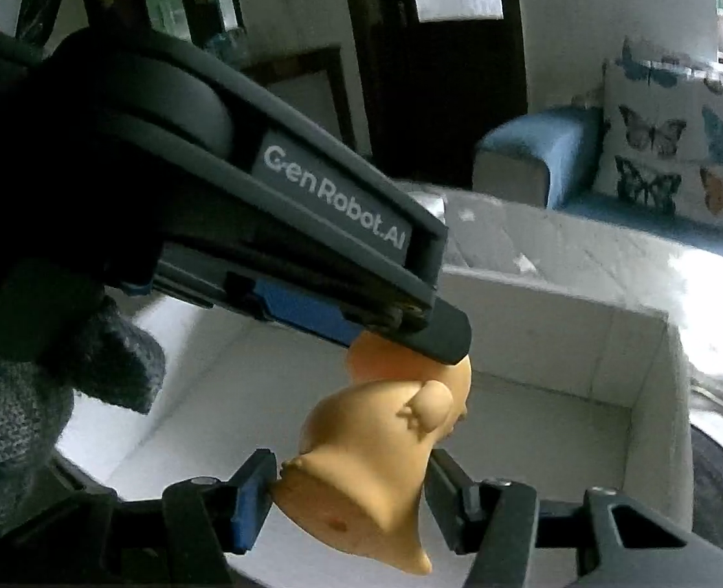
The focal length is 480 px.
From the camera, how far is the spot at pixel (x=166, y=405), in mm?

Around 278 mm

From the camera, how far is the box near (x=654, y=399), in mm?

Around 195 mm

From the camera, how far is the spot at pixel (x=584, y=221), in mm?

Around 440 mm

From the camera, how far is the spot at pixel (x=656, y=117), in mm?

Around 1159 mm

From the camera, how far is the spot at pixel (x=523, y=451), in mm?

Around 225 mm

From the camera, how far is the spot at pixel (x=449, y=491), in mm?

Around 103 mm

